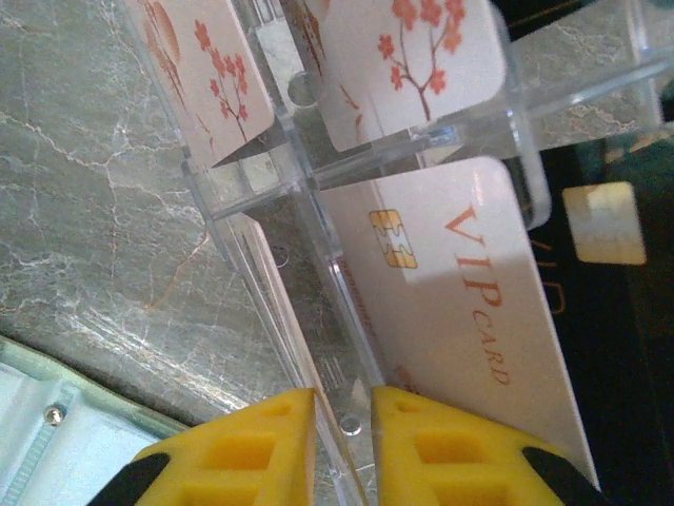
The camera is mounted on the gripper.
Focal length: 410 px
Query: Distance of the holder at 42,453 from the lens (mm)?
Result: 133mm.
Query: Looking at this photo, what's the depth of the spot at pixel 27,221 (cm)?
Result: 11.7cm.
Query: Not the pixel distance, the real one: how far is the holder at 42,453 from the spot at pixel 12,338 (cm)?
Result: 4.0cm.
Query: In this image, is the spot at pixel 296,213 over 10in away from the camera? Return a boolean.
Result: False
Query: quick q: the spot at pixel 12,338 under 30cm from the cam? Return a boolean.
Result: True
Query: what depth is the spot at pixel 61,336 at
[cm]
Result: 12.6cm.
